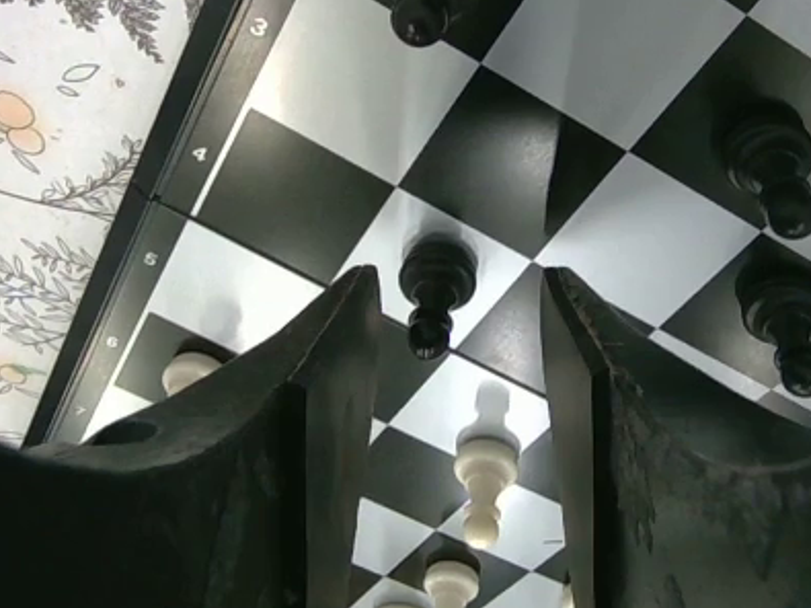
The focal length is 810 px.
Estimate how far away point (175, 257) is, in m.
0.17
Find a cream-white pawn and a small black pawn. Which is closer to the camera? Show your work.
Cream-white pawn: pixel (448, 580), depth: about 22.7 cm
Small black pawn: pixel (440, 270), depth: about 16.1 cm
Compare the depths: 16.1 < 22.7
Closer: small black pawn
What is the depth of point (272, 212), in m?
0.16
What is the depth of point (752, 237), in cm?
15.4
